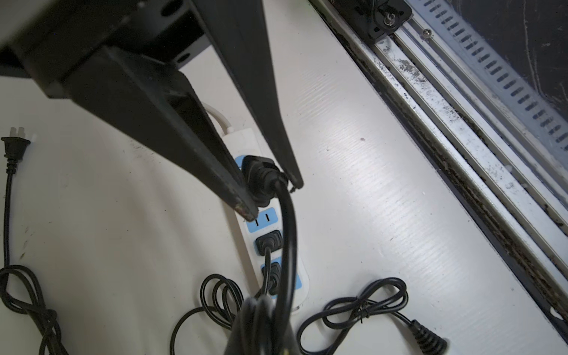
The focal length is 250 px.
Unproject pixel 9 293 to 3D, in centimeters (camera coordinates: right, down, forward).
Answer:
(-33.4, 13.2, 27.6)

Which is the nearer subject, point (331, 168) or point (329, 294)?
point (329, 294)

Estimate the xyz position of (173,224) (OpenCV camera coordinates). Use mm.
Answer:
(-135, 54, 294)

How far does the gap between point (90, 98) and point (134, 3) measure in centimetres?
2.9

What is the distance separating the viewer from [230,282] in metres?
0.27

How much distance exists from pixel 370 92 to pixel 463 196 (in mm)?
156

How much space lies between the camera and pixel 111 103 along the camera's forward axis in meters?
0.07

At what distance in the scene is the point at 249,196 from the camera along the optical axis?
0.12 m

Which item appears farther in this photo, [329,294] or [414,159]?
[414,159]

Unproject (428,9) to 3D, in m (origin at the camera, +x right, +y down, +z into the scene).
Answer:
(0.187, -0.205, 0.350)

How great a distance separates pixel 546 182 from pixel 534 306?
125 millimetres

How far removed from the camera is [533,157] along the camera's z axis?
30.7 cm

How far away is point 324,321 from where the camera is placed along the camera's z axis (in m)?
0.26

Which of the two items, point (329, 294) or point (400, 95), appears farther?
point (400, 95)

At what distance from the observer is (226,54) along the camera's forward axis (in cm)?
8.1

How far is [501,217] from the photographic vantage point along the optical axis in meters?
0.29

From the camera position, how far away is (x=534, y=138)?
1.022 ft

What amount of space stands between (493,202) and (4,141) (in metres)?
0.61

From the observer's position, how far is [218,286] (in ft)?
0.88

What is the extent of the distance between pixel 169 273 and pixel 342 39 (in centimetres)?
36.4

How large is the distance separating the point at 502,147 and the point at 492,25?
152mm
